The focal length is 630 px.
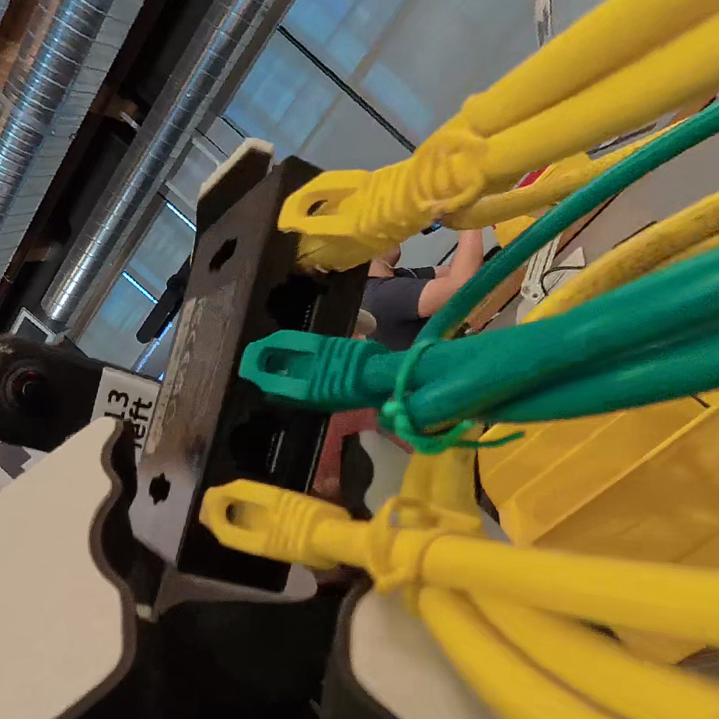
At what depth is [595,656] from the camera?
61 mm

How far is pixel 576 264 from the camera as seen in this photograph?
1.229m

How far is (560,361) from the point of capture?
7.3 cm

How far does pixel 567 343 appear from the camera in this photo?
0.236ft

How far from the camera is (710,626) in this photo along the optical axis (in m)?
0.057

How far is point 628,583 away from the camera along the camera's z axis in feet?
0.199

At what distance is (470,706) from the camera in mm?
67

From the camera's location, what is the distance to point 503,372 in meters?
0.078

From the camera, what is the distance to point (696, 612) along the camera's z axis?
5.7 cm
